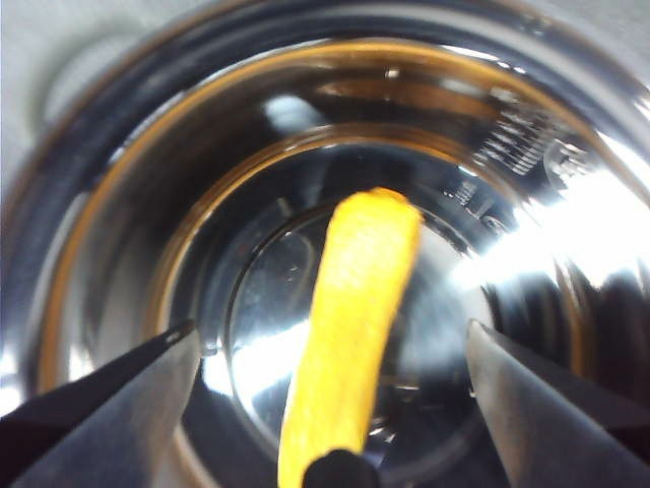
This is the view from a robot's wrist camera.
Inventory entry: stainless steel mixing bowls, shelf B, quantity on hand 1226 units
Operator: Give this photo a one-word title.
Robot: Yellow
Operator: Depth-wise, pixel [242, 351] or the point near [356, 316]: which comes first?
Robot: the point near [356, 316]
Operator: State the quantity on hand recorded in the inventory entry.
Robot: The quantity on hand is 1226 units.
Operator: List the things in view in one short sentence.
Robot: In view are a long yellow-orange object, a shiny metal container, and the gripper's fingers.
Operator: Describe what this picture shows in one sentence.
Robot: A long yellow-orange object, which looks like a vegetable, lies in a shiny round metal container between two dark gripper fingers.
